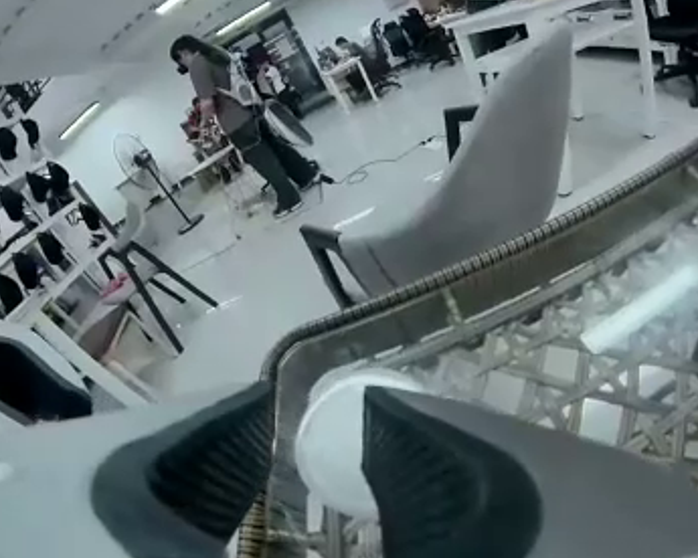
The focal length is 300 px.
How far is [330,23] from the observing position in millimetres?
3800

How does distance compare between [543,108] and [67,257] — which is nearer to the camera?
[543,108]

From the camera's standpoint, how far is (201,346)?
1530 mm

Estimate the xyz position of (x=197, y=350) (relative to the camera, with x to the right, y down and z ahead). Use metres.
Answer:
(-0.802, 0.404, 1.516)

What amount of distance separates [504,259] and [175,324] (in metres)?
2.036

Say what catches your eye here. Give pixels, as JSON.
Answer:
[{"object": "cotton swab container", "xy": [322, 445]}]

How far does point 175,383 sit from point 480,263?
1.602 metres

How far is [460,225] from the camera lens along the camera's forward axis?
329mm

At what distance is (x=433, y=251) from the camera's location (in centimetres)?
35.7

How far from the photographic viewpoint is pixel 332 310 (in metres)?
1.343

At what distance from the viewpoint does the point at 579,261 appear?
0.730ft

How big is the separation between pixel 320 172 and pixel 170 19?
351.3 cm

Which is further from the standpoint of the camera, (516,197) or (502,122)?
(516,197)

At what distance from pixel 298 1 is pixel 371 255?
17.446 feet

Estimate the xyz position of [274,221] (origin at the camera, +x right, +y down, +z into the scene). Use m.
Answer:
(-0.604, -0.460, 2.367)

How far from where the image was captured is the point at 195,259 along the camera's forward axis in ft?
8.219

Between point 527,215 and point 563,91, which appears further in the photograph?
point 527,215

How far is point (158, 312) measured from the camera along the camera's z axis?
4.498ft
